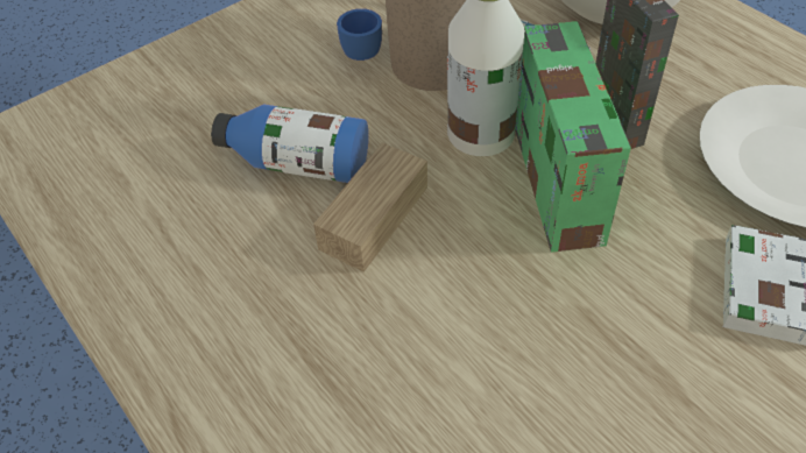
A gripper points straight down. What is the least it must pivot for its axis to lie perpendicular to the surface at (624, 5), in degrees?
90
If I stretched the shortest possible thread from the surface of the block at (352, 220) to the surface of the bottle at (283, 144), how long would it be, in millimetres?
6
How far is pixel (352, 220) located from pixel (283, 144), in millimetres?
95
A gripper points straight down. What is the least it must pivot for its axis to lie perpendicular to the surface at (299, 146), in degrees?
49
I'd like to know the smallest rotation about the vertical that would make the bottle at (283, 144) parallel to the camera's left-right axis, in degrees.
14
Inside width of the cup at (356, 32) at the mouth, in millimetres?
37
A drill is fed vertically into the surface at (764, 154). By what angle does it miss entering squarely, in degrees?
0
